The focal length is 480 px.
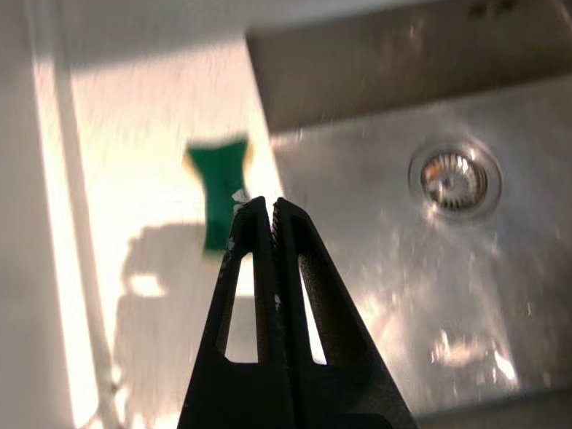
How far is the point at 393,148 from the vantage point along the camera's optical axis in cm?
65.3

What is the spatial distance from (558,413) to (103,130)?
0.50 m

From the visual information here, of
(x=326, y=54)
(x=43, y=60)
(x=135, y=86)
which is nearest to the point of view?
(x=43, y=60)

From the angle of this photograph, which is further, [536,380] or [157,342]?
[536,380]

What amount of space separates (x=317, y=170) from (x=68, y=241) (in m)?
0.40

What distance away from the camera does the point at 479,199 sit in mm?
634

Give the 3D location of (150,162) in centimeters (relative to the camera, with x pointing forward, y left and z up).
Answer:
(37.6, 11.0, 4.2)

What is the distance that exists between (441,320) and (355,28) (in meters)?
0.34

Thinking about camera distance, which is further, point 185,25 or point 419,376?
point 419,376

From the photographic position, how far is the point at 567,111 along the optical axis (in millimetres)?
684

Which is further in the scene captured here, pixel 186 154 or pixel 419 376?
pixel 419 376

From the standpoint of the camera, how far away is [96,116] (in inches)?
15.00

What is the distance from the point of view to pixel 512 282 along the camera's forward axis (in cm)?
60.1

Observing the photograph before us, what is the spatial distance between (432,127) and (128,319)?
0.49m

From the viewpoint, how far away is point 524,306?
59.1cm

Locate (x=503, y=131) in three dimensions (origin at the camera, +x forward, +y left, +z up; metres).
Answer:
(0.668, -0.285, 0.109)

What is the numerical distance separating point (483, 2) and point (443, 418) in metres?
0.43

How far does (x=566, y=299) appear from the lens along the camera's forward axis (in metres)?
0.60

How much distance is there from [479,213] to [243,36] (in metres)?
0.38

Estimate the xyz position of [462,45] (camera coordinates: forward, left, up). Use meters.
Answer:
(0.557, -0.193, 0.186)

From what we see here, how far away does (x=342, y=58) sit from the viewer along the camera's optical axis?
0.52m

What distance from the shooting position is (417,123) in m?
0.67

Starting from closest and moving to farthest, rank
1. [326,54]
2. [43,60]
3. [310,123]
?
[43,60], [326,54], [310,123]
